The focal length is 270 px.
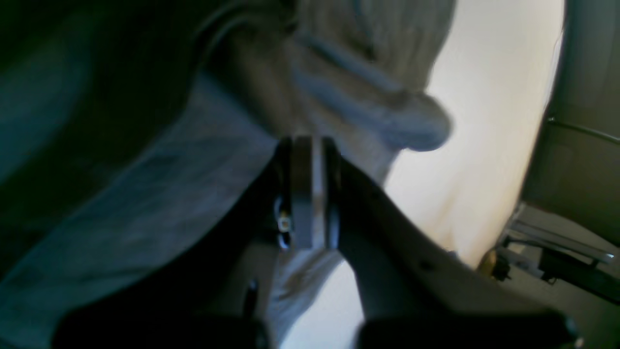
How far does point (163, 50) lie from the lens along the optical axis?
83mm

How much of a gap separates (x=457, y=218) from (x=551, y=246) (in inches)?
41.89

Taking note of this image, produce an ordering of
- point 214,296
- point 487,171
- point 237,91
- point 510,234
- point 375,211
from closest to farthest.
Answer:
point 214,296 < point 375,211 < point 237,91 < point 487,171 < point 510,234

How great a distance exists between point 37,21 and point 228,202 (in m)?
0.086

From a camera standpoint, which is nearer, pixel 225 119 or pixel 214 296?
pixel 214 296

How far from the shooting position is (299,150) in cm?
9.4

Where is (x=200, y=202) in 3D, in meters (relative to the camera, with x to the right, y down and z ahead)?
(-0.049, 0.012, 0.117)

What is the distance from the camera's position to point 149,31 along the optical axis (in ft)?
0.258

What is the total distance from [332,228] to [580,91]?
0.939m

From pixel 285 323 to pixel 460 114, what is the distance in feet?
0.924

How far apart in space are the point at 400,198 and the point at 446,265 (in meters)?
0.227

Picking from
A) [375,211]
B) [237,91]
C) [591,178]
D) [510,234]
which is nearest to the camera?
[375,211]

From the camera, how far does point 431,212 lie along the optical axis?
0.384 meters

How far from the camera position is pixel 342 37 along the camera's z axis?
0.130 metres

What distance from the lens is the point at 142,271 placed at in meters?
0.113

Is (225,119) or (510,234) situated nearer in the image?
(225,119)

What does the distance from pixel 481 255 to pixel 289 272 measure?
1088mm

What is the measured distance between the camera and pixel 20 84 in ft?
0.220

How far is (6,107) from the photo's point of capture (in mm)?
67

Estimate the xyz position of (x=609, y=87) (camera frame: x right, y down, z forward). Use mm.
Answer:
(731, -215, 634)

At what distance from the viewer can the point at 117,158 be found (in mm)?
87

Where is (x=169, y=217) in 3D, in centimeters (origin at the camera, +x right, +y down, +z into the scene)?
(-5.9, 1.8, 11.0)

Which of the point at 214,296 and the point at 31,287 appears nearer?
the point at 214,296
